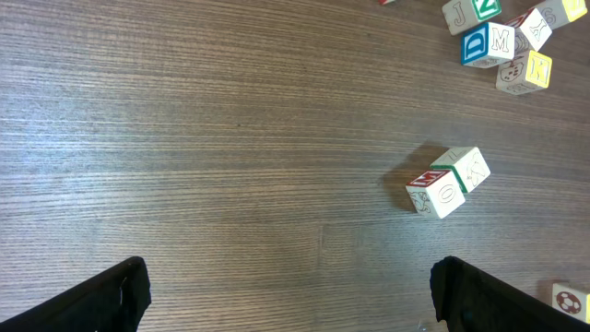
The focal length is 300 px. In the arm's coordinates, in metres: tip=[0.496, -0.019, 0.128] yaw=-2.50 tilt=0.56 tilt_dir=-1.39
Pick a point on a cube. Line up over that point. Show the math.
Cube: at (433, 189)
Where the gripper would land: (244, 216)
Error right in the picture ≈ 0.149 m
Error up in the picture ≈ 0.021 m
Picture right, in the arm's axes = (cos(yaw), sin(yaw)) = (cos(-2.50), sin(-2.50)) = (-0.801, -0.598)
Picture up, in the arm's axes = (-sin(yaw), cos(yaw)) = (0.598, -0.801)
Move = error right × picture right + error up × picture up = 0.149 × (-0.801, -0.598) + 0.021 × (0.598, -0.801) = (-0.107, -0.106) m
Goal = tip + move = (0.496, -0.019) + (-0.107, -0.106) = (0.389, -0.125) m
Distance to move = √((-0.107)² + (-0.106)²) = 0.151 m
Lined up already (within 0.02 m)? 0.151 ≥ 0.02, so no
